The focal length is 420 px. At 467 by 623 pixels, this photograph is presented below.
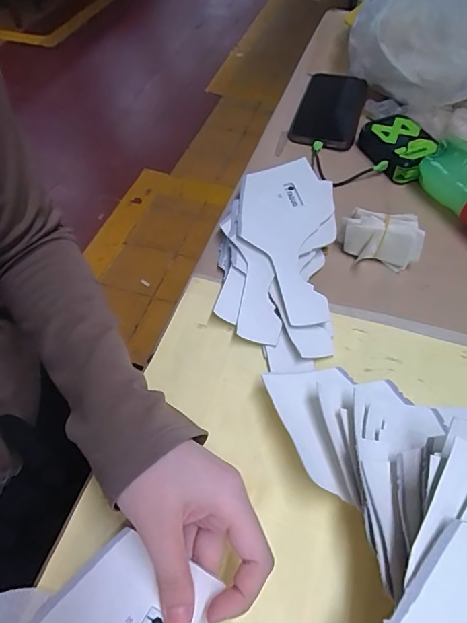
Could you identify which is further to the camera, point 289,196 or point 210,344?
point 289,196

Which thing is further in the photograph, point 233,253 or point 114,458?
point 233,253

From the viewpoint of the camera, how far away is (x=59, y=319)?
31.4 centimetres

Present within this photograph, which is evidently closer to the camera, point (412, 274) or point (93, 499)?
point (93, 499)

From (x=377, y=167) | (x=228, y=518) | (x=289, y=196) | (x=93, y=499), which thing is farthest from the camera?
(x=377, y=167)

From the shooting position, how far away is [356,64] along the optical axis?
0.561 metres

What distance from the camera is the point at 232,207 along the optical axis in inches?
17.00

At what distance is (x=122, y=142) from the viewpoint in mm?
2063

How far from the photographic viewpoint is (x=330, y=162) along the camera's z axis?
51.2 cm

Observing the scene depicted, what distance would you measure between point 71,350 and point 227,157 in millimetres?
1596

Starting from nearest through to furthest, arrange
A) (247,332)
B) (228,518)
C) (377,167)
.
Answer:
(228,518), (247,332), (377,167)

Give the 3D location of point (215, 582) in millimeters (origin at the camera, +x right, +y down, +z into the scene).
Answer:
(-10, 150, 232)

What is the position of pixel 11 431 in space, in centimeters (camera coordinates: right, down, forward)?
(-20.0, 10.8, 37.8)

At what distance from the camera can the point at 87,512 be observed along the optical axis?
27.9 centimetres

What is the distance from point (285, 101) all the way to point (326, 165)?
0.207m

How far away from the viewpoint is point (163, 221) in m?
1.458

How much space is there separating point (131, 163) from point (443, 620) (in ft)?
6.497

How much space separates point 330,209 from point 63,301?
0.259m

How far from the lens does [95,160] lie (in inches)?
78.58

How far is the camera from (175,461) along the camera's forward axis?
9.50 inches

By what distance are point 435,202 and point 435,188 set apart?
0.047 feet

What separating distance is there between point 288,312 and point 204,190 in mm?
1202

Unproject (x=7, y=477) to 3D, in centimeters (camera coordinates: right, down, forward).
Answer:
(-20.6, 15.1, 38.0)
